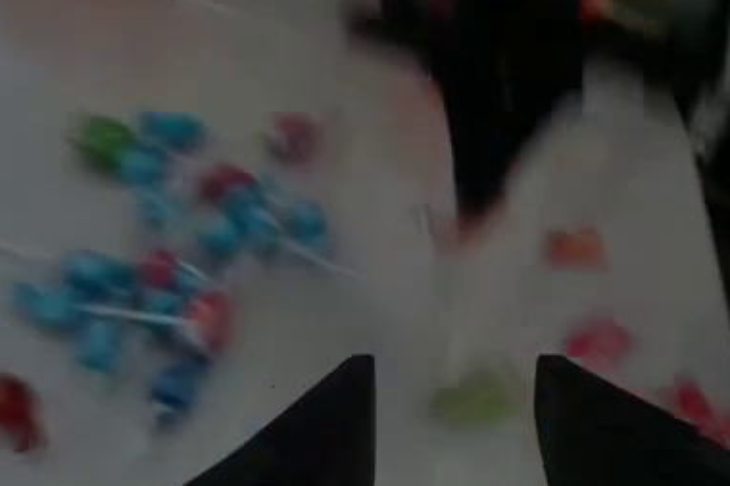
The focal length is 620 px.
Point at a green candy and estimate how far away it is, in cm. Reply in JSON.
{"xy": [100, 139], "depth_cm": 35.1}
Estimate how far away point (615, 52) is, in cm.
66.8
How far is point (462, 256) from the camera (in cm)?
40.9
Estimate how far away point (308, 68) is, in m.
0.488
